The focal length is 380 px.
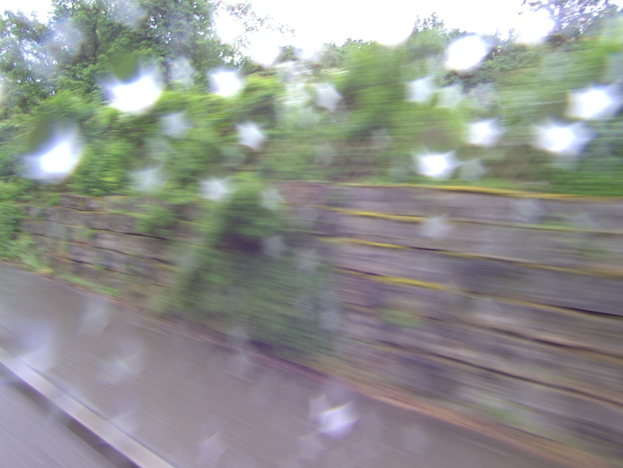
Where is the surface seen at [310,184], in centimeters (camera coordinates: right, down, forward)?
(-1, -66, 535)

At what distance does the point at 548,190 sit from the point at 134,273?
6374mm

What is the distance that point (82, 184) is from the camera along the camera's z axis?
9553 millimetres

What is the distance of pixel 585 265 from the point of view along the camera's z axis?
11.3 ft

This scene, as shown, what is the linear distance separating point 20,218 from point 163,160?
533cm

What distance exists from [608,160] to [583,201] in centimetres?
45

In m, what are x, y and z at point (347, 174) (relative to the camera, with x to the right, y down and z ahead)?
(0.53, -0.82, 5.60)

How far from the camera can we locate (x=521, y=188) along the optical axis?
4336mm

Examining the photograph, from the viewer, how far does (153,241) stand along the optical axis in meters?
6.78

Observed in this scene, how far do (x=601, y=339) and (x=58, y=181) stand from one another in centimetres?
1230

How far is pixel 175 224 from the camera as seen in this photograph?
21.4 ft

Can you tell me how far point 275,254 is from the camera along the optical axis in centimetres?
499

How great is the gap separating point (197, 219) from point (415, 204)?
11.9 feet

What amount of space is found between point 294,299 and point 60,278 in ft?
20.6

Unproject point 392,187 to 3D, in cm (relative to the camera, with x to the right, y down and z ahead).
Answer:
(105, -58, 500)

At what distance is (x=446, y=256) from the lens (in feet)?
13.6

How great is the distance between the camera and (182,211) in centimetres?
655

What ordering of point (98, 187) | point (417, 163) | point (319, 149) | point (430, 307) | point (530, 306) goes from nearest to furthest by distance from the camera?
point (530, 306), point (430, 307), point (417, 163), point (319, 149), point (98, 187)

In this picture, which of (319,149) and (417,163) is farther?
(319,149)

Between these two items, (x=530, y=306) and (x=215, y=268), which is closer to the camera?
(x=530, y=306)

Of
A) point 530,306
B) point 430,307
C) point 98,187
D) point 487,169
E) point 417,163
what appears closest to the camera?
point 530,306

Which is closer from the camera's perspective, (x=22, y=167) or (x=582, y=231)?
(x=582, y=231)

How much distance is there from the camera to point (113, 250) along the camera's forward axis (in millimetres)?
7541
